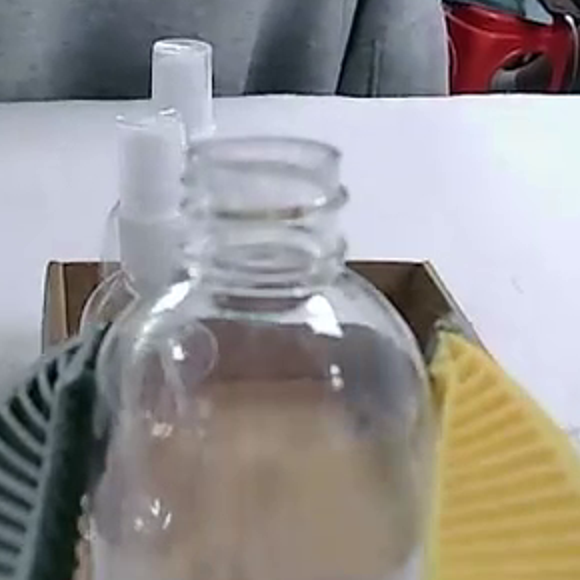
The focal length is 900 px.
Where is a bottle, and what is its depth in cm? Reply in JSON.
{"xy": [263, 487], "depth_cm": 10.5}
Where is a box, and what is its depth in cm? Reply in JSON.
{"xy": [413, 287], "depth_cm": 35.2}
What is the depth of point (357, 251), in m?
0.465
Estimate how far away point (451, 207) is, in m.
0.514
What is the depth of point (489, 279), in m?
0.461
